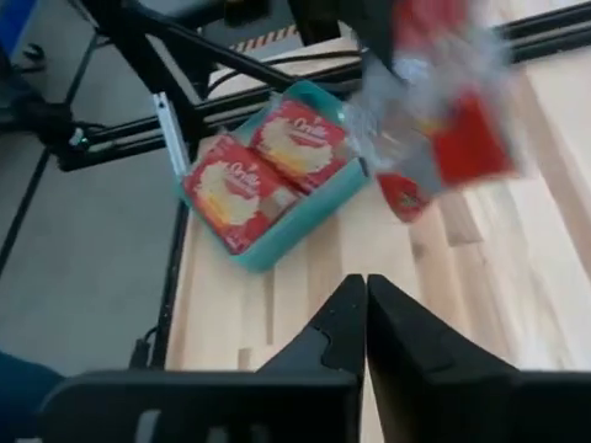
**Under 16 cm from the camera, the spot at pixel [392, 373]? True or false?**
true

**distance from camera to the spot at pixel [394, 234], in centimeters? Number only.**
49.9

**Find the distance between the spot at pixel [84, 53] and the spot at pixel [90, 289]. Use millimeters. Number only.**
2307

